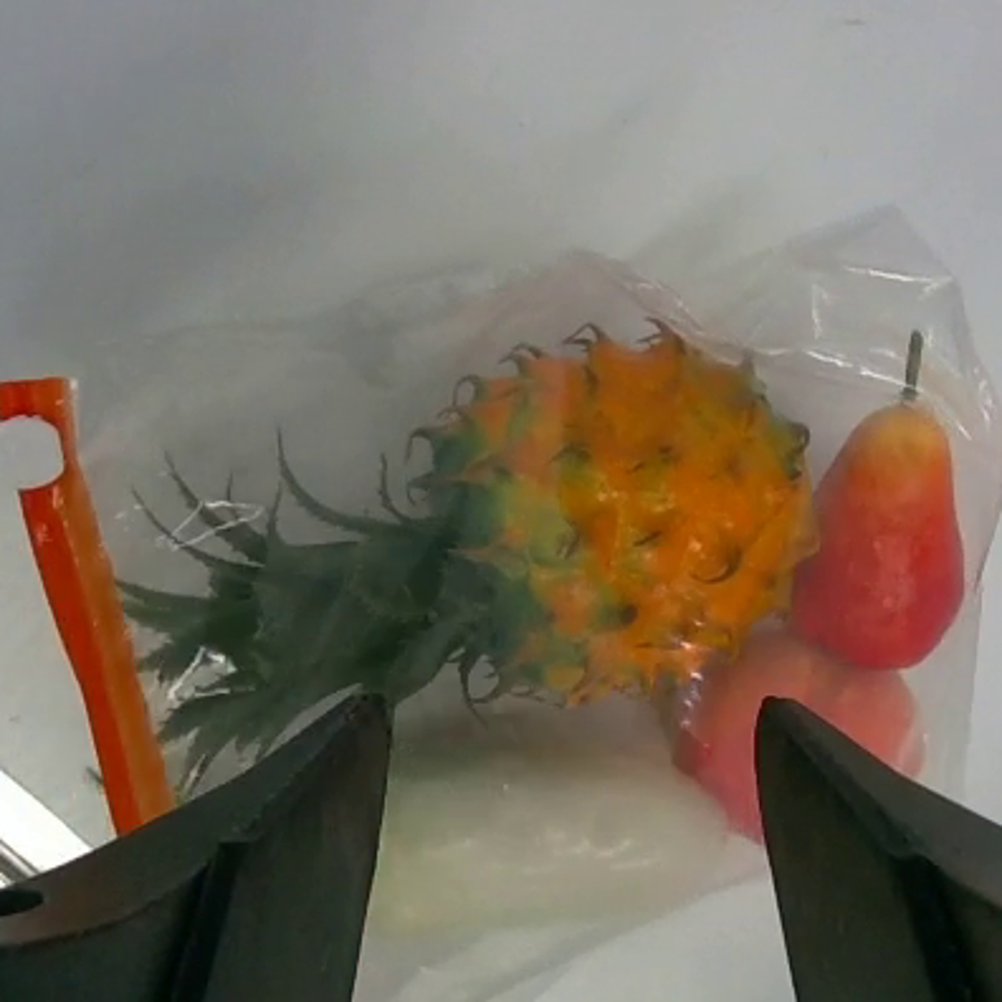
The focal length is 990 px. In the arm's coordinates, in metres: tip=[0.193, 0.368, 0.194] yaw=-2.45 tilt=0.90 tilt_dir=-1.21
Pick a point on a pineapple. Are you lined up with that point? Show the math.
Pineapple: at (611, 519)
Where the gripper would land, going straight down: (397, 652)
Error right in the picture ≈ 0.046 m
Error up in the picture ≈ 0.034 m
Picture right, in the arm's axes = (cos(yaw), sin(yaw)) = (cos(-2.45), sin(-2.45)) = (-0.770, -0.638)
Picture up, in the arm's axes = (-sin(yaw), cos(yaw)) = (0.638, -0.770)
Move = error right * picture right + error up * picture up = 0.046 * (-0.770, -0.638) + 0.034 * (0.638, -0.770) = (-0.014, -0.056) m
Target = tip + move = (0.193, 0.368) + (-0.014, -0.056) = (0.179, 0.312) m
Length of the move = sqrt((-0.014)^2 + (-0.056)^2) = 0.058 m
Lined up (within 0.02 m)? 0.058 >= 0.02, so no
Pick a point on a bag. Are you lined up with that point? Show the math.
Bag: at (550, 507)
Where the gripper would land, going straight down: (397, 652)
Error right in the picture ≈ 0.033 m
Error up in the picture ≈ 0.038 m
Picture right, in the arm's axes = (cos(yaw), sin(yaw)) = (cos(-2.45), sin(-2.45)) = (-0.770, -0.638)
Picture up, in the arm's axes = (-sin(yaw), cos(yaw)) = (0.638, -0.770)
Move = error right * picture right + error up * picture up = 0.033 * (-0.770, -0.638) + 0.038 * (0.638, -0.770) = (-0.001, -0.050) m
Target = tip + move = (0.193, 0.368) + (-0.001, -0.050) = (0.192, 0.318) m
Length of the move = sqrt((-0.001)^2 + (-0.050)^2) = 0.050 m
Lined up (within 0.02 m)? 0.050 >= 0.02, so no
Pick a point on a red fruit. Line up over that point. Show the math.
Red fruit: at (881, 588)
Where the gripper would land, going straight down: (397, 652)
Error right in the picture ≈ 0.136 m
Error up in the picture ≈ 0.015 m
Picture right, in the arm's axes = (cos(yaw), sin(yaw)) = (cos(-2.45), sin(-2.45)) = (-0.770, -0.638)
Picture up, in the arm's axes = (-sin(yaw), cos(yaw)) = (0.638, -0.770)
Move = error right * picture right + error up * picture up = 0.136 * (-0.770, -0.638) + 0.015 * (0.638, -0.770) = (-0.095, -0.098) m
Target = tip + move = (0.193, 0.368) + (-0.095, -0.098) = (0.098, 0.270) m
Length of the move = sqrt((-0.095)^2 + (-0.098)^2) = 0.136 m
Lined up before moving (within 0.02 m)? 0.136 >= 0.02, so no
